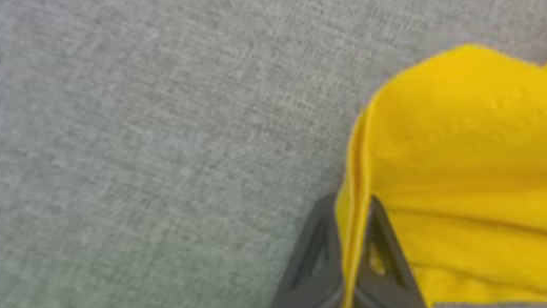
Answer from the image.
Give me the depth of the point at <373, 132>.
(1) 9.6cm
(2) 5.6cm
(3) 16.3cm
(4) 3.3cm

1

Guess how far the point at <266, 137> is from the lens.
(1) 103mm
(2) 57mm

1

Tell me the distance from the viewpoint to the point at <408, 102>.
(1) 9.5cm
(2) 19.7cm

1

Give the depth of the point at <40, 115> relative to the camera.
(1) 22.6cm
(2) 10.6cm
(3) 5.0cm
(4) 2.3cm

2

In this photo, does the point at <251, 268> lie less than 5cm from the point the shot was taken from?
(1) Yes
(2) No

2

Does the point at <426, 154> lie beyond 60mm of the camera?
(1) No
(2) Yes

2

